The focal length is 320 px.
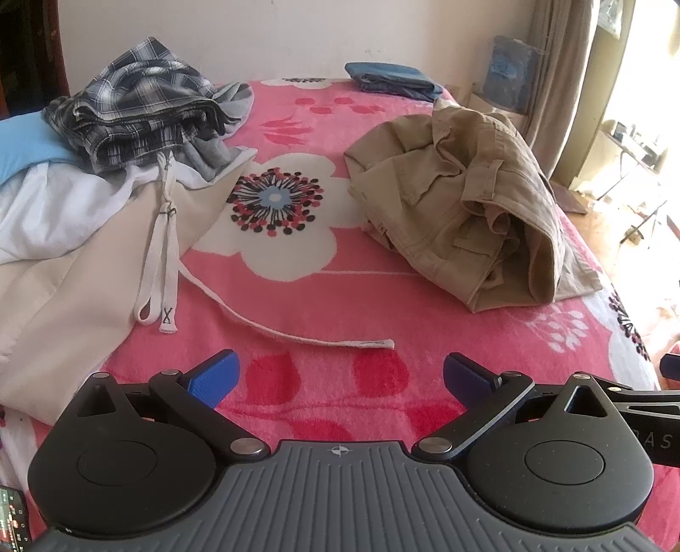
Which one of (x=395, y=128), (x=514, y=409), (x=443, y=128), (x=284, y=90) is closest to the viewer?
(x=514, y=409)

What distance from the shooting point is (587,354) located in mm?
274

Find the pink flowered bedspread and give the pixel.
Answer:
(323, 297)

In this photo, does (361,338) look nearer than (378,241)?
Yes

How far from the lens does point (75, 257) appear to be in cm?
21.2

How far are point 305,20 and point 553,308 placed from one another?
1.60 m

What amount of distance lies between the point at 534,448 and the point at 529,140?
1.84 meters

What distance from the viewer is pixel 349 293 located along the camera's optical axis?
318 millimetres

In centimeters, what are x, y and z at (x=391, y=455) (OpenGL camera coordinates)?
(1.1, -3.8, -6.2)

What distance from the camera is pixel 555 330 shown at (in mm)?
295

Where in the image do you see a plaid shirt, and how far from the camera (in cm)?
(140, 106), 27.2 cm

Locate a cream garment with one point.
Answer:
(64, 289)

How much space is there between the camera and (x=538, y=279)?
30.2 cm

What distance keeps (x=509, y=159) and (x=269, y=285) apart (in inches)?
10.71

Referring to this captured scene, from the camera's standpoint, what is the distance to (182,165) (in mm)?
334

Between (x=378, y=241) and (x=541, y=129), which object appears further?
(x=541, y=129)

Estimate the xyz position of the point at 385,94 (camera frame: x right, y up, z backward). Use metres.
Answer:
(0.117, 0.486, -0.721)

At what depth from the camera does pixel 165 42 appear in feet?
3.53

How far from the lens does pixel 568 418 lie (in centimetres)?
6.4

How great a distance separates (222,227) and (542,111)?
171.4cm
